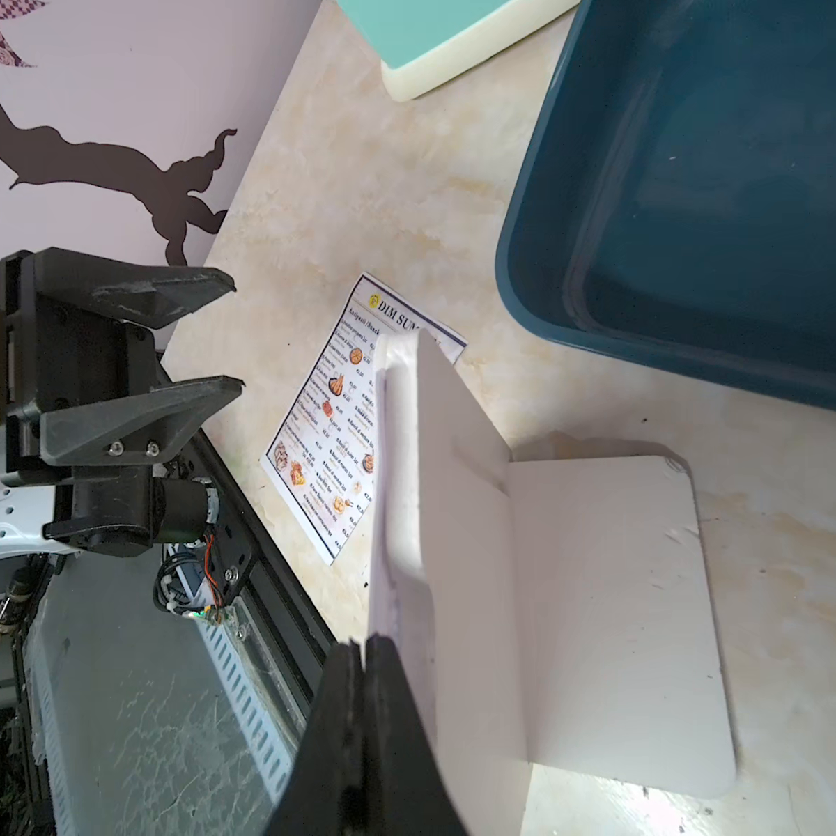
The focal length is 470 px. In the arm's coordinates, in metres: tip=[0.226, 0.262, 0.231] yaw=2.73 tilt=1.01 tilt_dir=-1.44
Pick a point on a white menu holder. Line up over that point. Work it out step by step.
White menu holder: pixel (606, 669)
Where the gripper would land: (623, 619)
Offset right in the image ≈ -0.013 m
Offset up in the image ≈ -0.024 m
Image right, in the arm's axes = (cos(yaw), sin(yaw)) = (cos(2.73), sin(2.73)) = (-0.916, 0.400)
Image up, in the arm's axes = (-sin(yaw), cos(yaw)) = (-0.400, -0.916)
Move = offset right · image right + offset up · image up = -0.013 · (-0.916, 0.400) + (-0.024) · (-0.400, -0.916) = (0.022, 0.017) m
New position = tip + move = (0.226, 0.262) + (0.022, 0.017) = (0.248, 0.279) m
Distance to move = √(0.022² + 0.017²) = 0.028 m
Lined up before the move (within 0.02 m)? 0.028 ≥ 0.02, so no
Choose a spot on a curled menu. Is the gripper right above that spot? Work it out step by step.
Curled menu: pixel (318, 460)
Where the gripper would land: (623, 619)
Offset right in the image ≈ -0.239 m
Offset up in the image ≈ 0.117 m
Image right, in the arm's axes = (cos(yaw), sin(yaw)) = (cos(2.73), sin(2.73)) = (-0.916, 0.400)
Image up, in the arm's axes = (-sin(yaw), cos(yaw)) = (-0.400, -0.916)
Move = offset right · image right + offset up · image up = -0.239 · (-0.916, 0.400) + 0.117 · (-0.400, -0.916) = (0.172, -0.203) m
New position = tip + move = (0.226, 0.262) + (0.172, -0.203) = (0.398, 0.059) m
Distance to move = √(0.172² + (-0.203)²) = 0.266 m
Lined up (within 0.02 m)? 0.266 ≥ 0.02, so no
